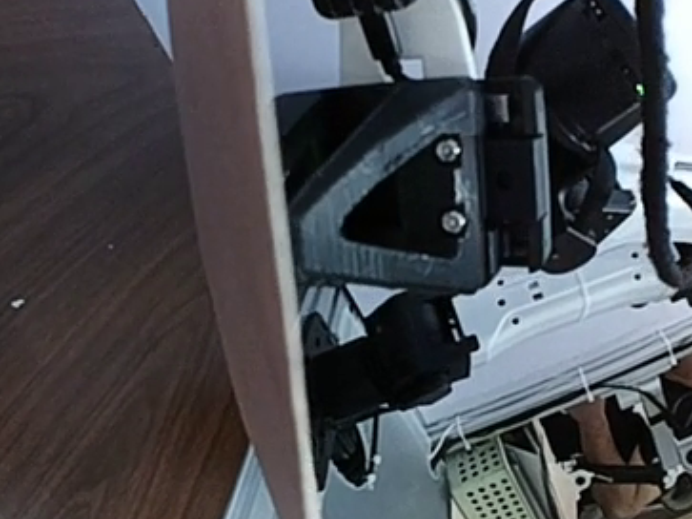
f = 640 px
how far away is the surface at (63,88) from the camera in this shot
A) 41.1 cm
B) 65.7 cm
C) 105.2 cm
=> A) 41.1 cm
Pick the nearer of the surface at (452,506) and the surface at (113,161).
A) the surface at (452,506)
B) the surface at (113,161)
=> B) the surface at (113,161)
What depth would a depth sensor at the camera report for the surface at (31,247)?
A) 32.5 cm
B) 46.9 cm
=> A) 32.5 cm
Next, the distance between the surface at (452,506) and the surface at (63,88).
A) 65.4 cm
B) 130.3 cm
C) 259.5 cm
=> A) 65.4 cm
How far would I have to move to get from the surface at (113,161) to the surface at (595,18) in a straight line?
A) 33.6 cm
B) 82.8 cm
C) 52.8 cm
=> A) 33.6 cm
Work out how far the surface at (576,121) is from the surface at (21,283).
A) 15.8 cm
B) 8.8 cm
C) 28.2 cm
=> C) 28.2 cm
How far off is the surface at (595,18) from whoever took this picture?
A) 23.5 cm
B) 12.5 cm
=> A) 23.5 cm
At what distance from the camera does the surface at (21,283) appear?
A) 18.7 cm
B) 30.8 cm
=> B) 30.8 cm
